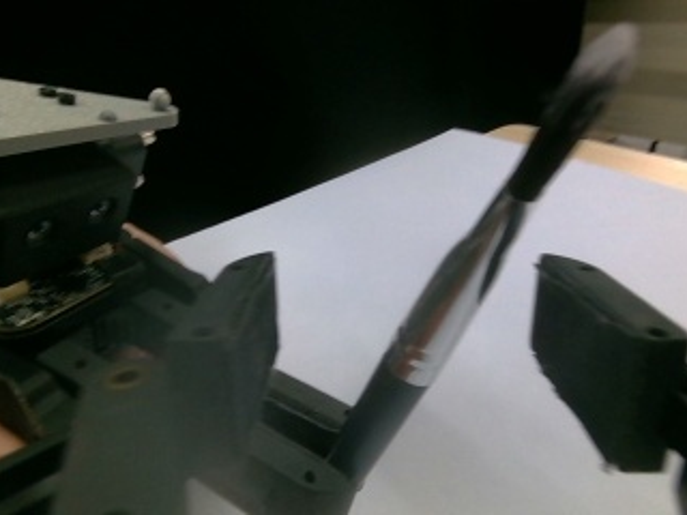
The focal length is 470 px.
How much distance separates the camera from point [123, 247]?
~0.168 m.
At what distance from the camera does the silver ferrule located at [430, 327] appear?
~0.089 m.
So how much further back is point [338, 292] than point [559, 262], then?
~0.256 m.
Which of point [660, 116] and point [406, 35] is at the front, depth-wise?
Point [406, 35].
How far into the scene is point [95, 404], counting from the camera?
~0.065 m.
